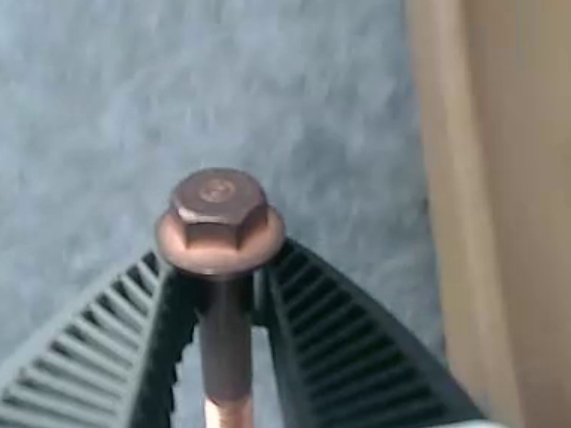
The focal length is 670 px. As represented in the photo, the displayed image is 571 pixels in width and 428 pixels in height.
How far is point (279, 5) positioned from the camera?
7.64 inches

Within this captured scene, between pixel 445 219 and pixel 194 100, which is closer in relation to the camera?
pixel 445 219

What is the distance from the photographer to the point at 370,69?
19.0 cm

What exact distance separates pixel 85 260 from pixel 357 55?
9.4 centimetres

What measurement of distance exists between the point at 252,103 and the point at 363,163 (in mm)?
35

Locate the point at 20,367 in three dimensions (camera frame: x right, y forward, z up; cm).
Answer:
(-3.4, 8.8, -2.0)

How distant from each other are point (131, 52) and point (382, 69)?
7.2 centimetres

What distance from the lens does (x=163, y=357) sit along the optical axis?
0.313ft

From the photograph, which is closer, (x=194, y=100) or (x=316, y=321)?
(x=316, y=321)

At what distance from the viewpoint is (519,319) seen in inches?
6.79

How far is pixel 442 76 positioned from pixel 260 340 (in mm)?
79

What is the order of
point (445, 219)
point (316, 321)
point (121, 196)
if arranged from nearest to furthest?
point (316, 321), point (445, 219), point (121, 196)

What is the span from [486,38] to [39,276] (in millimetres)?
137

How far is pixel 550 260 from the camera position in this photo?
176mm

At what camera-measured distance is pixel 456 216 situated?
0.15m

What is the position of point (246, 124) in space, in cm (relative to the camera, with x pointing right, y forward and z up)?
(-1.1, 18.7, 2.5)

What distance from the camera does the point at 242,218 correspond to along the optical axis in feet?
0.34

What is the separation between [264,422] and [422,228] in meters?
0.06

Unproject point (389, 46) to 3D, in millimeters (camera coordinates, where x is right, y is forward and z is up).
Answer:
(30, 191, 48)

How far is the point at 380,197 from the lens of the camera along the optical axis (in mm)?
182

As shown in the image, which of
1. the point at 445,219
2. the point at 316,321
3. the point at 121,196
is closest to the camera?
the point at 316,321

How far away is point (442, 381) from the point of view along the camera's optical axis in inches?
3.40

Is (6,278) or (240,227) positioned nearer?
(240,227)
